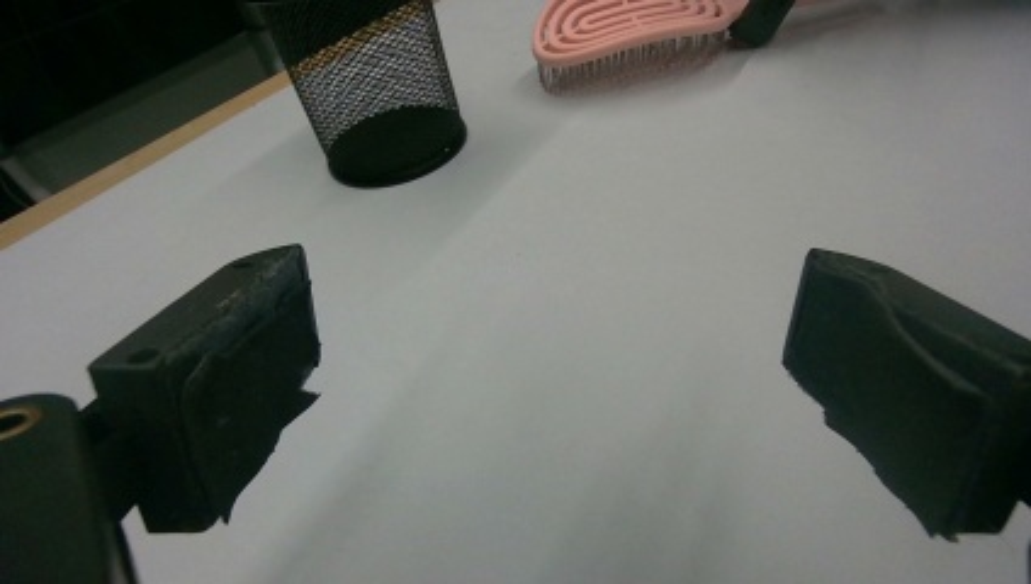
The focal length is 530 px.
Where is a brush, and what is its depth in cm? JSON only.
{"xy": [631, 37], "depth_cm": 29.9}
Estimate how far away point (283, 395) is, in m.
0.083
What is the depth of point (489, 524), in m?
0.144
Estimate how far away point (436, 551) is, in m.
0.141
